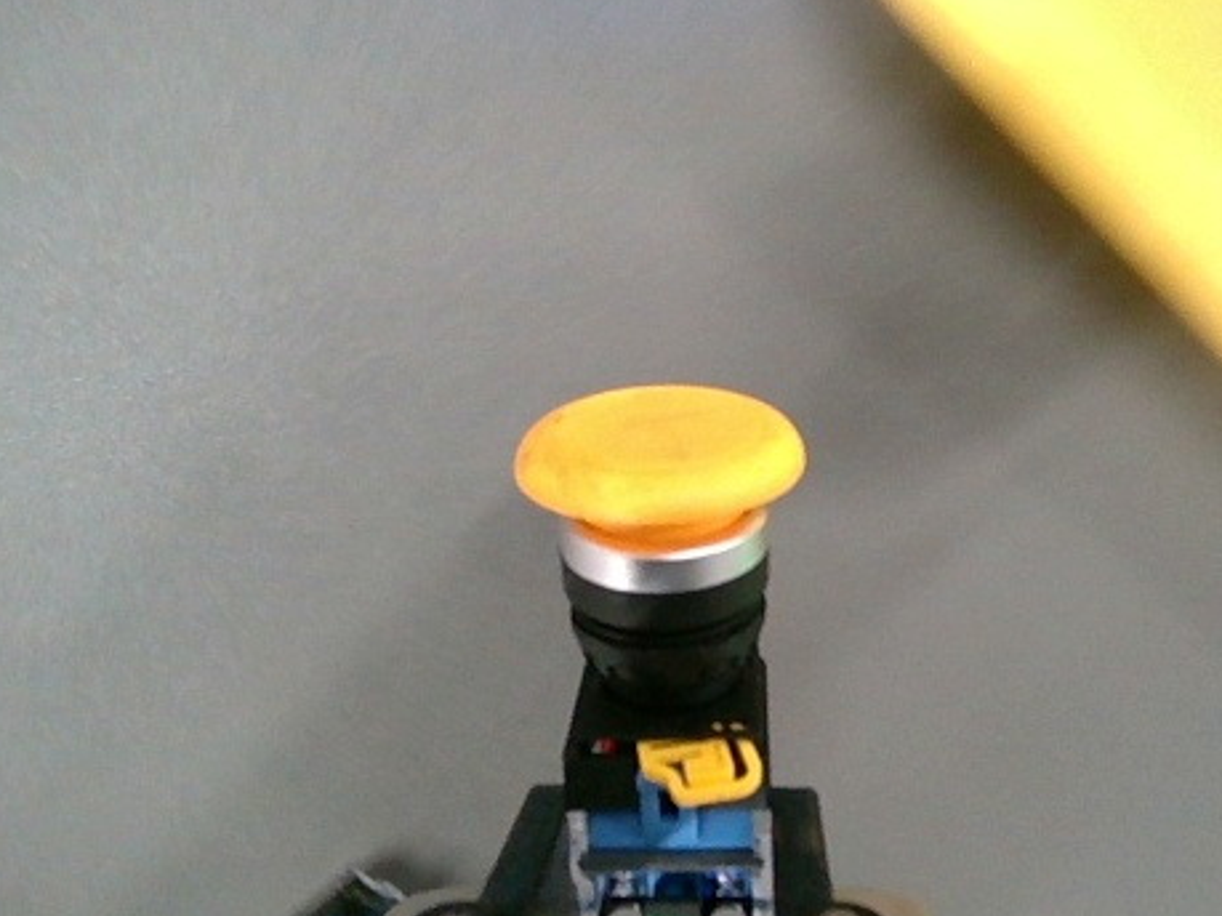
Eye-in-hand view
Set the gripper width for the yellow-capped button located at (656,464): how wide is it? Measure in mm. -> 38
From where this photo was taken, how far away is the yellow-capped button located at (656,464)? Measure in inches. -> 5.0
